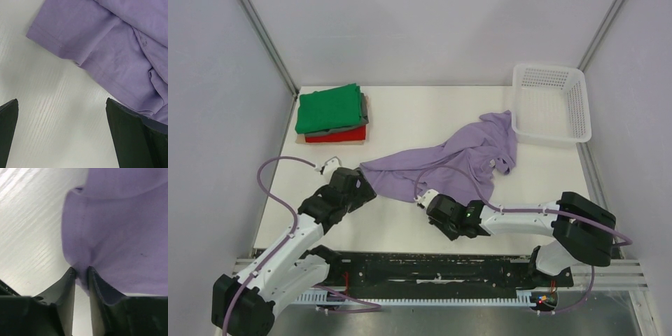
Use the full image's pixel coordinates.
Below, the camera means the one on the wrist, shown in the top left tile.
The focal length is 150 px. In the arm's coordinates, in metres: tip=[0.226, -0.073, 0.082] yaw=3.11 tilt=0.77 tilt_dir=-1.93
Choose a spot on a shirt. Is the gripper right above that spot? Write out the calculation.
Shirt: pixel (130, 52)
Going straight down, the gripper lands at: (47, 89)
Error right in the picture ≈ 0.139 m
Error up in the picture ≈ 0.053 m
Picture right, in the arm's axes = (cos(yaw), sin(yaw)) = (cos(3.11), sin(3.11)) = (-1.000, 0.032)
Picture up, in the arm's axes = (-sin(yaw), cos(yaw)) = (-0.032, -1.000)
Move = error right × picture right + error up × picture up = 0.139 × (-1.000, 0.032) + 0.053 × (-0.032, -1.000) = (-0.141, -0.049) m
New position = tip + move = (0.226, -0.073) + (-0.141, -0.049) = (0.085, -0.122) m
Distance to move = √((-0.141)² + (-0.049)²) = 0.149 m
Lined up (within 0.02 m)? 0.149 ≥ 0.02, so no
